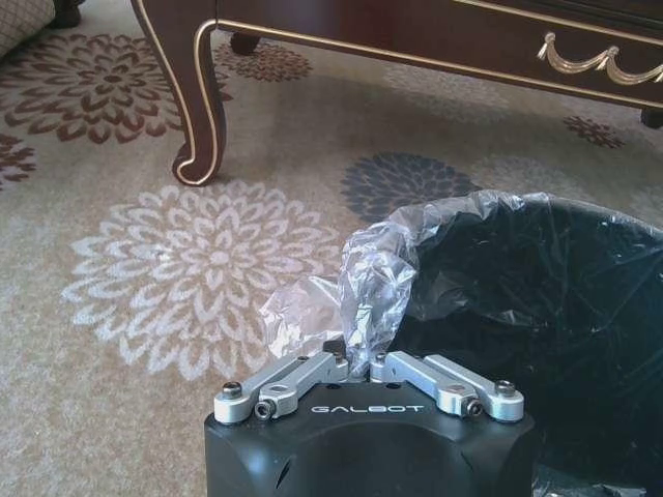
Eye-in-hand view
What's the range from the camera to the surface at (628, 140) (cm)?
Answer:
I'd say 141.5cm.
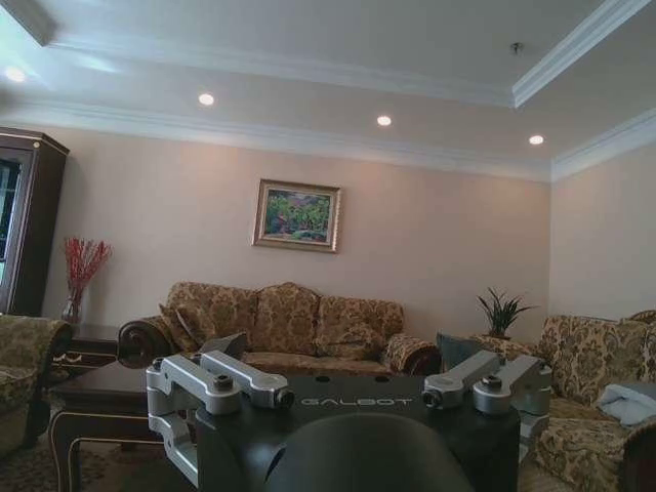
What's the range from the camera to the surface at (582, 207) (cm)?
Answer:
I'd say 372.0cm.
